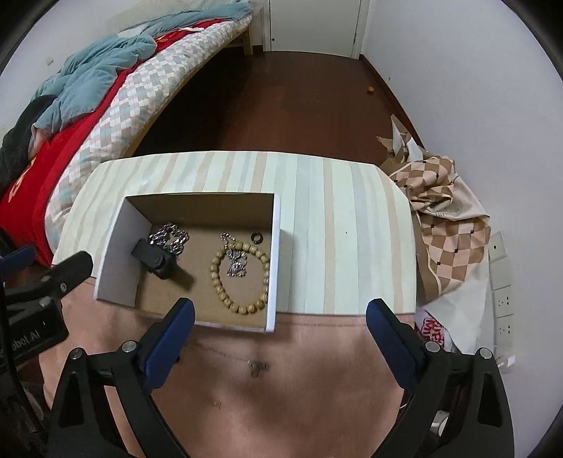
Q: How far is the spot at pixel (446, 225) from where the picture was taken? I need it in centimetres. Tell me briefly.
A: 51cm, roughly.
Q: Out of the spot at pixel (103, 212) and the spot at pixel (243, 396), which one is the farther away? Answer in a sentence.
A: The spot at pixel (103, 212) is more distant.
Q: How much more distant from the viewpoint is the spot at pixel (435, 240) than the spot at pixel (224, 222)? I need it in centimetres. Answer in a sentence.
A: My estimate is 27cm.
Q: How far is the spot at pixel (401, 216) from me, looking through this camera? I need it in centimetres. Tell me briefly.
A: Maybe 25cm.
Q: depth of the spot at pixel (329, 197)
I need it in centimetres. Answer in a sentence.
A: The camera is 27cm from the spot at pixel (329, 197).
